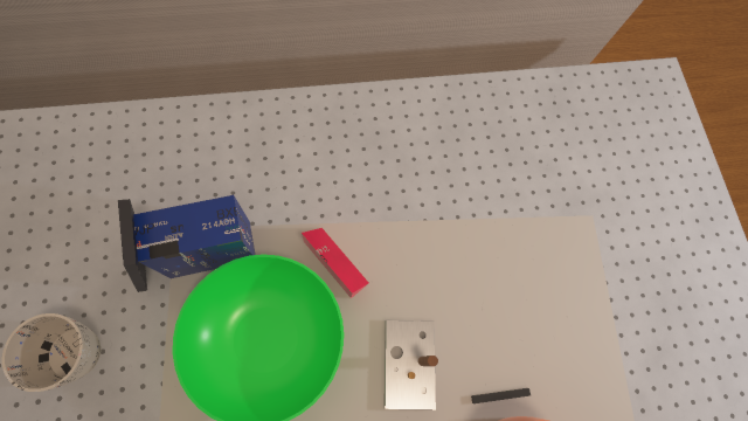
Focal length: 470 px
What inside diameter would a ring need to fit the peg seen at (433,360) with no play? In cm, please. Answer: 1.1cm
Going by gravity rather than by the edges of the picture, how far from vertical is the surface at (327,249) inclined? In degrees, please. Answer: 34 deg
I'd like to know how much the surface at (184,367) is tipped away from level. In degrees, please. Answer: 66 deg
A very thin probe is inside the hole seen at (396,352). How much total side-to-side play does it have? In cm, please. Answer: 1.4cm
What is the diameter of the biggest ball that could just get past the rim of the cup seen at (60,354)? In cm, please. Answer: 6.9cm
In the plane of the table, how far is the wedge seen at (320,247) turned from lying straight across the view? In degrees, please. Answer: 49 deg
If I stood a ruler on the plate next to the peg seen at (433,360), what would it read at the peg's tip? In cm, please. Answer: 6.1cm
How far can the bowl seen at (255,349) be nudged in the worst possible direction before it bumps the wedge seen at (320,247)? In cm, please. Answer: 1.7cm
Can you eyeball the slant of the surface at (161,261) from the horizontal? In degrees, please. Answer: 88 deg
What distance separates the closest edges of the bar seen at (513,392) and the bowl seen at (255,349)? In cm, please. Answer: 16.1cm
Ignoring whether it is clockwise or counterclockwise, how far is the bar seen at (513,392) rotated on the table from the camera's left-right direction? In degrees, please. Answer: 7 deg
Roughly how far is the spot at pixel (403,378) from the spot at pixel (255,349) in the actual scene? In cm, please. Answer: 17.1cm
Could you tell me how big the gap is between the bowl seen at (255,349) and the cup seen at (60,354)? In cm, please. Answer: 8.3cm
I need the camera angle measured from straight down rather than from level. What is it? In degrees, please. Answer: 19 deg
